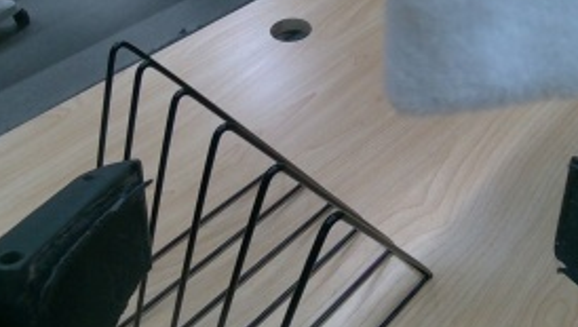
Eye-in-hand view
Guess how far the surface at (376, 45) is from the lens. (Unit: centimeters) About 50.8 centimeters.
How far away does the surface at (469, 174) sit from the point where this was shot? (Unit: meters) About 0.383 meters.
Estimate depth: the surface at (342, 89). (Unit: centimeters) About 46.3 centimeters.
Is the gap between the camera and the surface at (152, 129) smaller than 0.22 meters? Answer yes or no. No.
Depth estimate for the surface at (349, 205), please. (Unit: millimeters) About 372 millimeters.
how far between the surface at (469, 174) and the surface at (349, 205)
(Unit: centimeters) About 10.7 centimeters.
